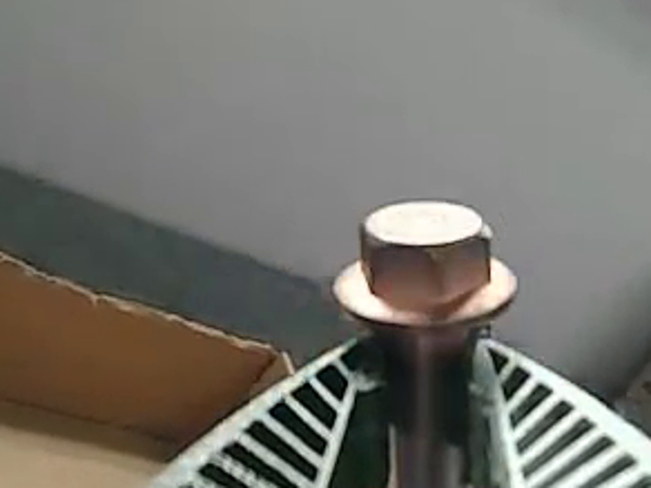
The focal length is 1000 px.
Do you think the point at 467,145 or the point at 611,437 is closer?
the point at 611,437

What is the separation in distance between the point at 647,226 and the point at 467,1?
0.674 ft

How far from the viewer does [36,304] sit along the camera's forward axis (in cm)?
34.6

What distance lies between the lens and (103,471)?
361 mm

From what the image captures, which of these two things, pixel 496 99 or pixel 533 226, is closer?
pixel 496 99

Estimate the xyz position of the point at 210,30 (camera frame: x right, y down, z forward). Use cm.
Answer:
(-5.3, -9.9, 47.4)

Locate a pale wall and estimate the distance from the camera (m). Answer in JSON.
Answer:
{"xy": [199, 5], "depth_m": 0.466}

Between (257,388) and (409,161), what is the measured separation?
0.197 metres

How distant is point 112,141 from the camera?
0.497m

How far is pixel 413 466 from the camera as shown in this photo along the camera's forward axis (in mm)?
125

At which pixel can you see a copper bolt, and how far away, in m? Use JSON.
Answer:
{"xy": [424, 268], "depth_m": 0.111}

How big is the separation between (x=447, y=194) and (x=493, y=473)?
1.517 feet

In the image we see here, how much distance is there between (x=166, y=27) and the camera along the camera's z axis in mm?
469

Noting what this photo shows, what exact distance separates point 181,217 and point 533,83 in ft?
0.649

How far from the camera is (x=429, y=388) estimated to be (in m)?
0.118

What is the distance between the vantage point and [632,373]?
0.675 m

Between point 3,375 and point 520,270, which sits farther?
point 520,270

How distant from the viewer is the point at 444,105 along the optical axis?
526 mm

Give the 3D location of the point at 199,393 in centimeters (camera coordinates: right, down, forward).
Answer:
(-4.6, 5.5, 38.8)
